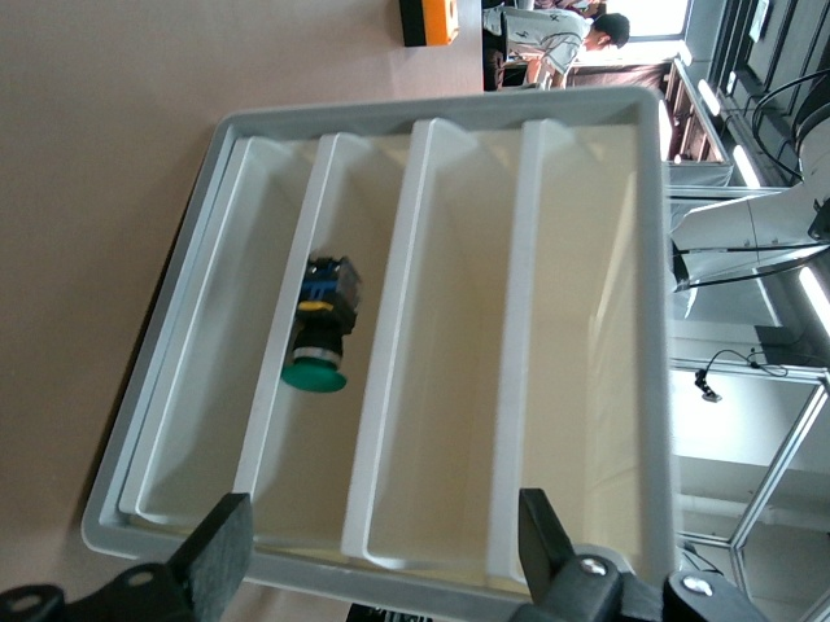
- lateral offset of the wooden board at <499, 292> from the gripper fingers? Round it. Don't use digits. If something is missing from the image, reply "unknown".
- unknown
